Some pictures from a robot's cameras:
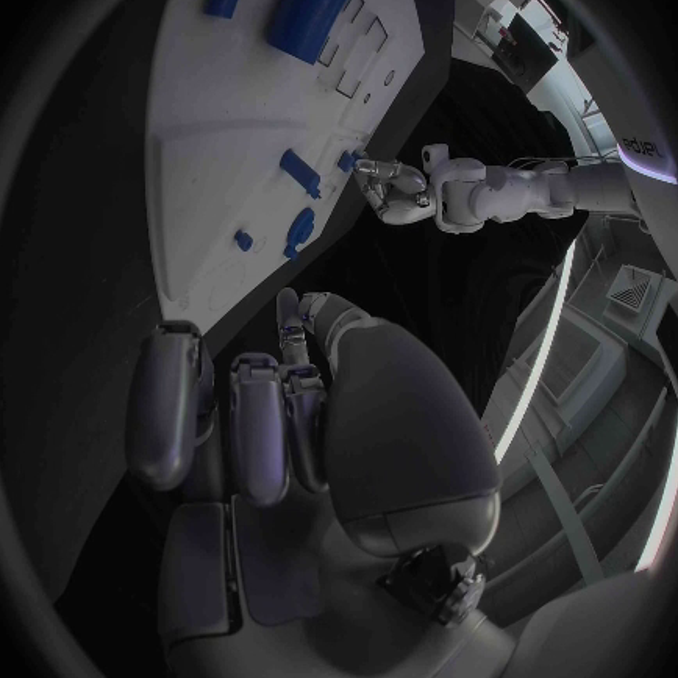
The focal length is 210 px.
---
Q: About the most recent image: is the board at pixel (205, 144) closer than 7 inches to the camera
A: yes
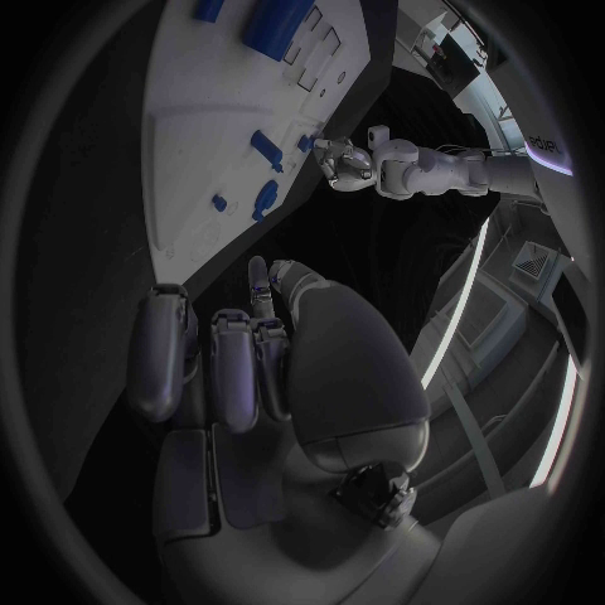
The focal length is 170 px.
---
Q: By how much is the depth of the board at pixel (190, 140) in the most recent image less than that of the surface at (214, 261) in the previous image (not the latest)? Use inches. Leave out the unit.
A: 3.0
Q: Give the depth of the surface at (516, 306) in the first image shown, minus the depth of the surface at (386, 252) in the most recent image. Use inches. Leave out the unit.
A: 5.5
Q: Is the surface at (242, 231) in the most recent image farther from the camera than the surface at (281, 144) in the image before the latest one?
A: yes
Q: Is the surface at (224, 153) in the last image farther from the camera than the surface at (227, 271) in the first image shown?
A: no
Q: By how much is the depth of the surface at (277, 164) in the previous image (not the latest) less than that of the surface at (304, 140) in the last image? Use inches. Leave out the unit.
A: 4.0
